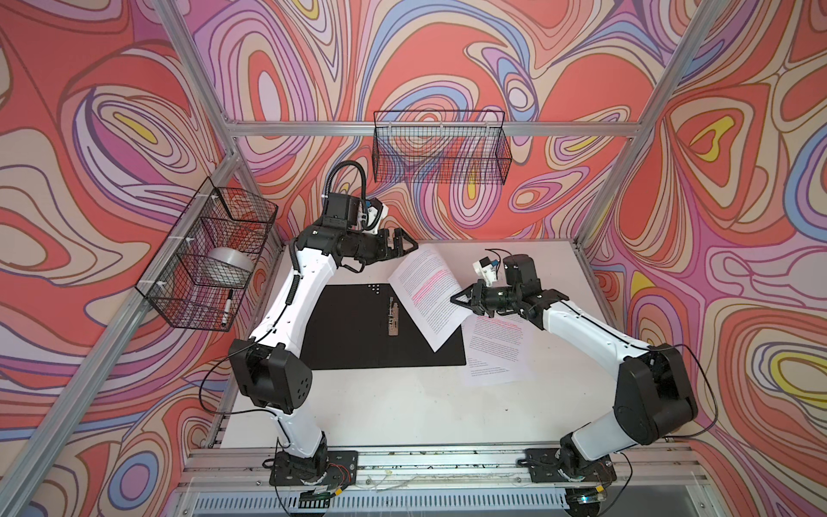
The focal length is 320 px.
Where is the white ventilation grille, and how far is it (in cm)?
(544, 502), 71.0 cm
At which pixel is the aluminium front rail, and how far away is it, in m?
(671, 465), 0.770 m
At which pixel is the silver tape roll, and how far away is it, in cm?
(230, 267), 71.4 cm
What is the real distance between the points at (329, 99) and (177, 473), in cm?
101.2
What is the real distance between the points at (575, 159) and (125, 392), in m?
1.299
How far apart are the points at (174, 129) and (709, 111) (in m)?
1.241
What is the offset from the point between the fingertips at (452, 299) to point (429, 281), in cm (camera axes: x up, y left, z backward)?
4.6, 5.7, -5.9
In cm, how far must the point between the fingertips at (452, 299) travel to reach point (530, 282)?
22.0
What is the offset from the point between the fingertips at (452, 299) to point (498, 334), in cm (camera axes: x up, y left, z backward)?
-12.2, -16.1, -14.3
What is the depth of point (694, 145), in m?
0.767
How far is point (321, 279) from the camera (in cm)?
54.4
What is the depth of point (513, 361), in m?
0.924
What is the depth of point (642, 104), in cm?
89.2
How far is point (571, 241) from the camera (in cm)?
127.5
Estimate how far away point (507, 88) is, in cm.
87.3
